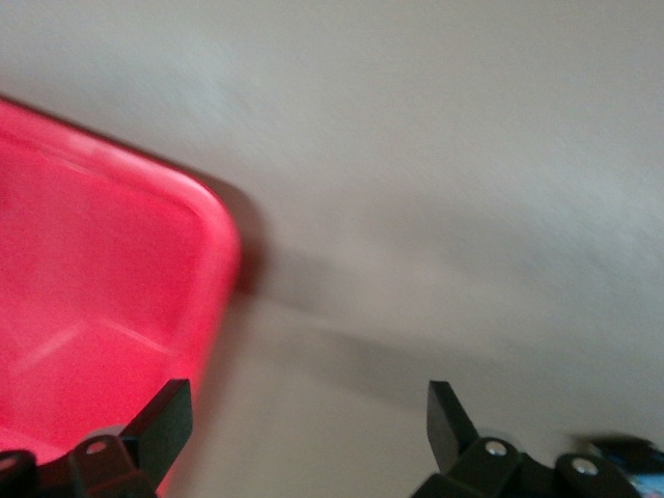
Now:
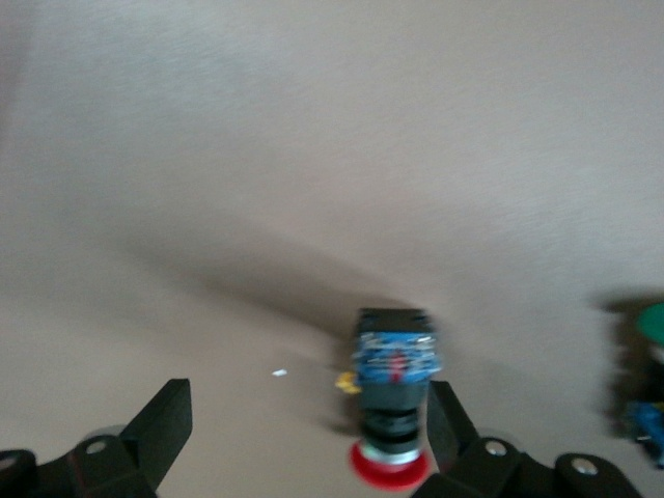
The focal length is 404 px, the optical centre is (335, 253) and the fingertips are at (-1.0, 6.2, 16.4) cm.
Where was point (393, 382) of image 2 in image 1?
out of view
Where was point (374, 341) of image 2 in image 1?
[630, 482]
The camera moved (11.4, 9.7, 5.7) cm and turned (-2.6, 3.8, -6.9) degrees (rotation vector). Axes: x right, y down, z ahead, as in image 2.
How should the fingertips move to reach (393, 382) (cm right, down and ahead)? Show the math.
Same point in image 1: out of view, so can't triangulate
Depth ~ 17.5 cm
Right of the camera = (x - centre x) * depth / focal length = (393 - 335) * 17.5 / 404 = 2.5 cm
Down from the camera = (y - centre y) * depth / focal length = (382 - 253) * 17.5 / 404 = 5.6 cm
Offset = (right, down, depth) - fingertips = (2.5, 5.6, 17.5) - (-1.0, 6.2, 16.4) = (3.5, -0.6, 1.1) cm
Would the fingertips close on that exact spot? maybe
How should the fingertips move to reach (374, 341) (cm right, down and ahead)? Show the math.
Same point in image 1: (630, 482)
Lens distortion: small
Corrected for the turn = (630, 482) rotated by (2.6, -3.8, 6.9) degrees = (558, 479)
Parallax in x = 558 - 374 = 184 px
Pixels from centre = 558 - 335 = 223 px
Depth = (focal length * move right - pixels from centre * move ahead) / parallax = (404 * 11.4 - 223 * 5.7) / 184 = (4605.6 - 1271.1) / 184 = 3334.5 / 184 = 18.1 cm
Right of the camera = (x - centre x) * depth / focal length = (374 - 335) * 18.1 / 404 = 1.7 cm
Down from the camera = (y - centre y) * depth / focal length = (341 - 253) * 18.1 / 404 = 3.9 cm
Offset = (right, down, depth) - fingertips = (1.7, 3.9, 18.1) - (-1.0, 6.2, 16.4) = (2.7, -2.3, 1.7) cm
Would the fingertips close on that exact spot? no
